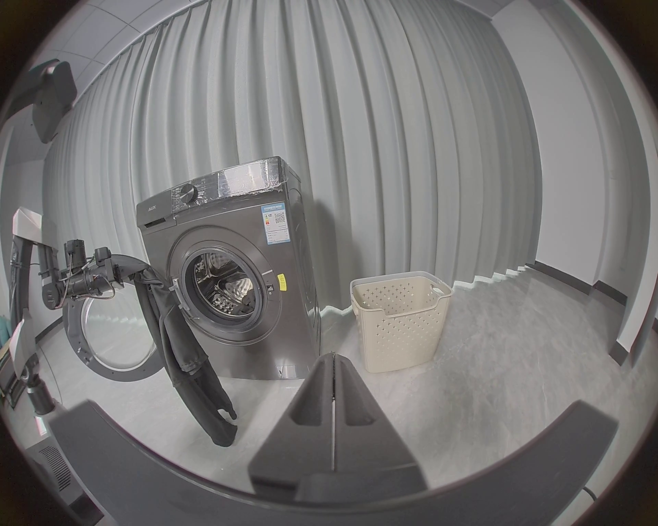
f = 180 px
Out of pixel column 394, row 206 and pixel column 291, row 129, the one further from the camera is pixel column 394, row 206.
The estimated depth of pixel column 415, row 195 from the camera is 101.5 cm.
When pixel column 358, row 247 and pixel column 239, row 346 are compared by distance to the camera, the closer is pixel column 239, row 346.
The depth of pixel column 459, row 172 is 93.9 cm.
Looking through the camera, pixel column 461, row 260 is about 116.7 cm away.
